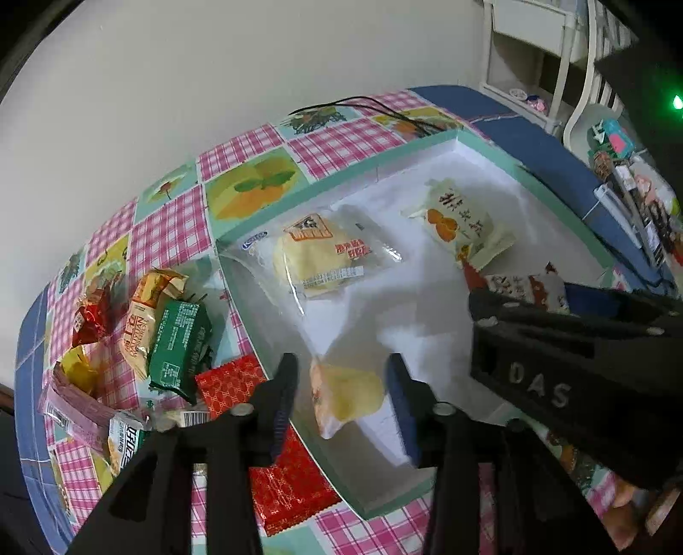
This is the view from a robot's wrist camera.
Distance of the spot at pixel (344, 90) from camera < 20 cm? True or false?
False

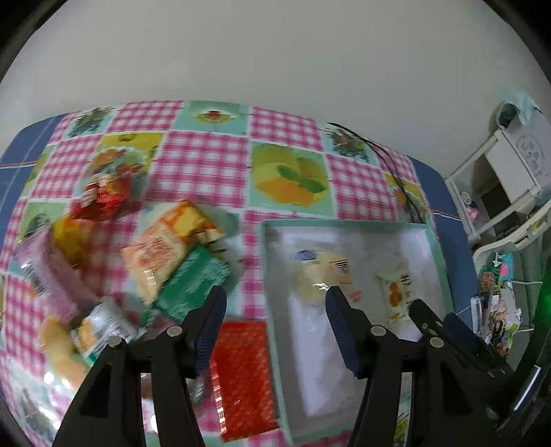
Distance of the spot at pixel (374, 127) from camera < 18 cm? True or false?
False

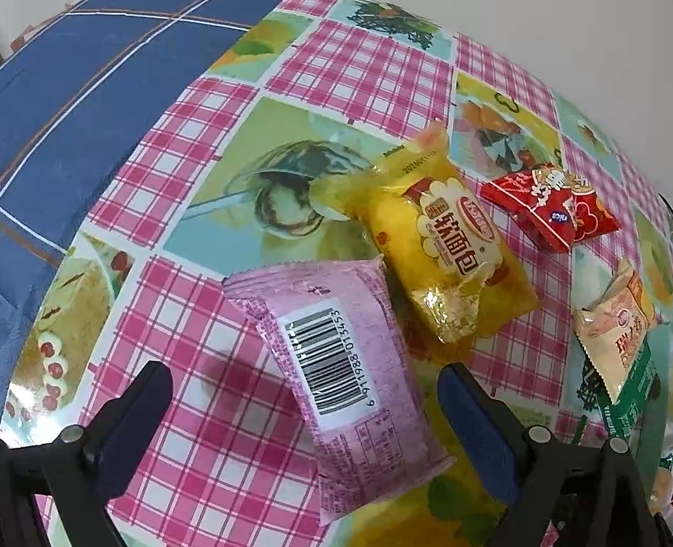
Distance of the spot at pixel (416, 335) from camera < 10 cm? True or false?
False

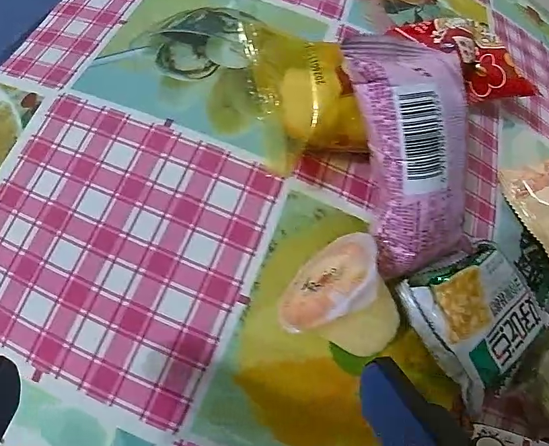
Distance of the spot at pixel (286, 135) from camera < 40 cm? True or false?
True

